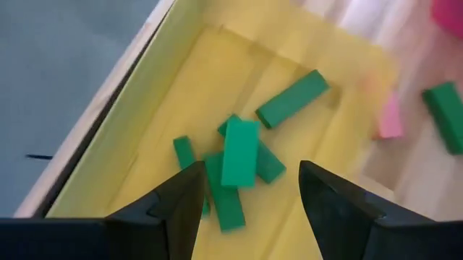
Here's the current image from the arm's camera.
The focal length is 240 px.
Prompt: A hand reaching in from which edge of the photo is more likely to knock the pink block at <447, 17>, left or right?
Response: right

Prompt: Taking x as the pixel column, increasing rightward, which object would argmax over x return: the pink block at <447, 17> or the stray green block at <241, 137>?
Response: the pink block

